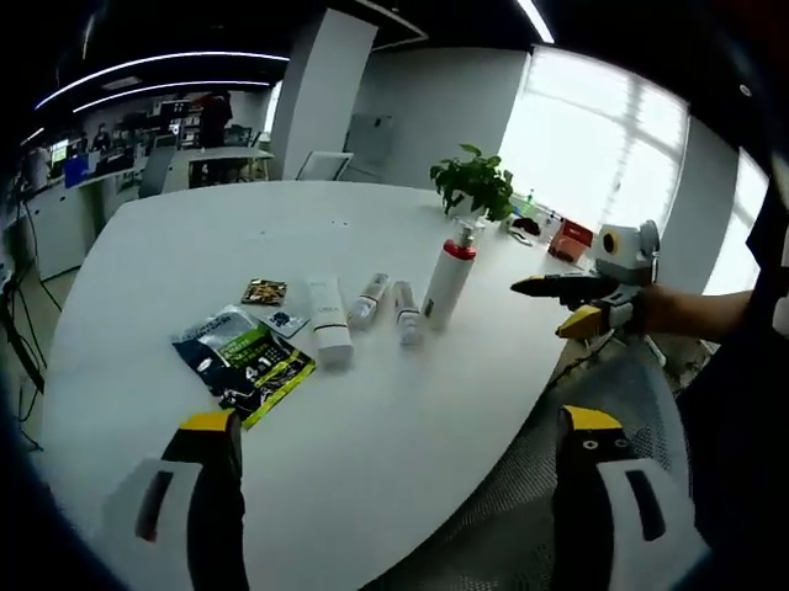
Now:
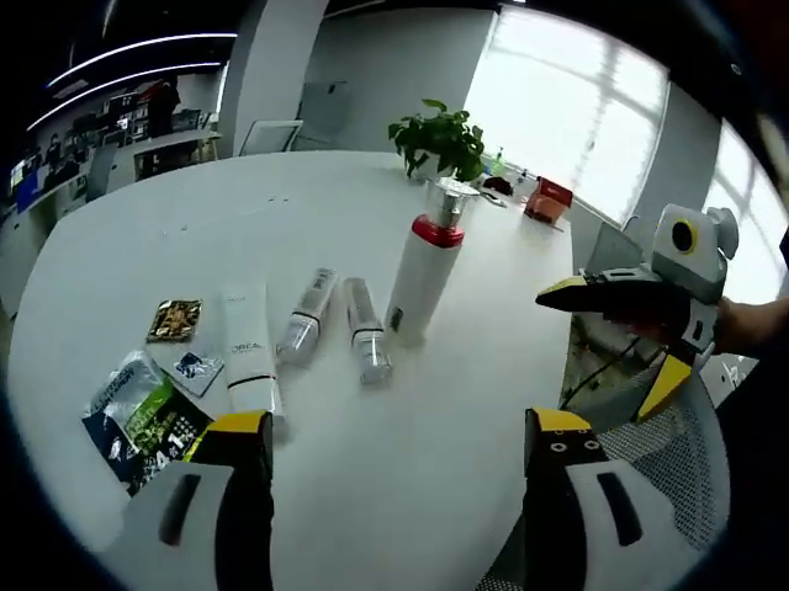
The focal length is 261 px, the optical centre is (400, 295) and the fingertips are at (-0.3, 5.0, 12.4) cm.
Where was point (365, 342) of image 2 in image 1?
[407, 318]
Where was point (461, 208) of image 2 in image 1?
[474, 236]
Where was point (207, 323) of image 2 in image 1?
[293, 296]
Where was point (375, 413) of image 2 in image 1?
[411, 366]
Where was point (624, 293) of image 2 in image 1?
[572, 284]
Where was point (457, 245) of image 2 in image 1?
[472, 259]
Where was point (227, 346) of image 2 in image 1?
[313, 308]
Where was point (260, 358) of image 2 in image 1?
[339, 316]
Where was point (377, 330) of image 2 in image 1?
[416, 312]
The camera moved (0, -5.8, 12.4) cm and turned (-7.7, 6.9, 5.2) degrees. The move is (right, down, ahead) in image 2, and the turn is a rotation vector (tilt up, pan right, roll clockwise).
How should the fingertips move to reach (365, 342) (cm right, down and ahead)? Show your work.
Match in image 1: (407, 318)
Lens distortion: small
Corrected for the turn = (407, 318) rotated by (7.7, -6.9, -5.2) degrees = (376, 284)
Parallax in y = 284 - 342 = -58 px
Pixels from centre = 284 - 295 = -11 px
Depth = (focal length * move down - pixels from centre * move ahead) / parallax = (261 * (-5.8) - (-11) * 12.4) / (-58) = (-1513.8 - (-136.4)) / (-58) = -1377.4 / (-58) = 23.7 cm
Right of the camera ~ -3.2 cm
Down from the camera ~ 4.4 cm
From the fingertips = (right, down, depth) - fingertips = (-3.2, 4.4, 23.7) - (-0.3, 5.0, 12.4) = (-2.9, -0.6, 11.3) cm
Between the fingers? no
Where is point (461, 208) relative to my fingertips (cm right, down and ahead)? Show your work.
Match in image 1: (474, 236)
Lens distortion: too large to triangulate
Estimated depth ~ 19.7 cm
Right of the camera ~ 4.9 cm
Down from the camera ~ -6.9 cm
From the fingertips = (right, down, depth) - fingertips = (4.9, -6.9, 19.7) - (-0.3, 5.0, 12.4) = (5.2, -11.9, 7.3) cm
Between the fingers? no
